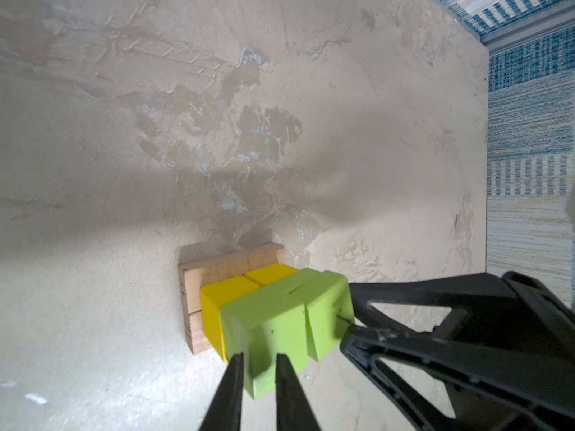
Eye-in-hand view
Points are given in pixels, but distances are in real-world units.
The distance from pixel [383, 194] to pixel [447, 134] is 7.4 in.
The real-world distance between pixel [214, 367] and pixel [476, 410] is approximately 5.7 in.
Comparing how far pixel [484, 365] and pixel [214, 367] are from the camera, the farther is pixel [214, 367].
